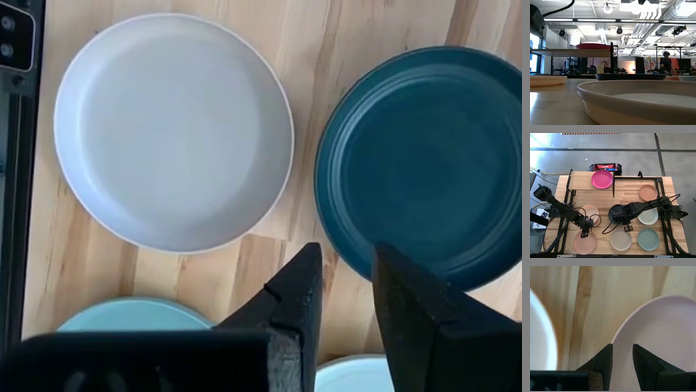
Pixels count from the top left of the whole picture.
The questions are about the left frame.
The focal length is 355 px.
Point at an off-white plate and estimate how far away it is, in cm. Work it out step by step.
Position in the image: (172, 130)
Endpoints: (90, 41), (256, 224)
Span in pixels = √((256 − 90)² + (224 − 41)²) = 247 px
Actual span ≈ 18.8 cm
Depth = focal length × actual span / span in pixels = 355 × 18.8 / 247 = 27.0 cm
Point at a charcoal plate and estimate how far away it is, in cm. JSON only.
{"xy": [438, 164], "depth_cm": 29.9}
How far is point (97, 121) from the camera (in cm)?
28.8
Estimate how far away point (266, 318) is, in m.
0.06
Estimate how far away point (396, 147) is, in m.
0.29
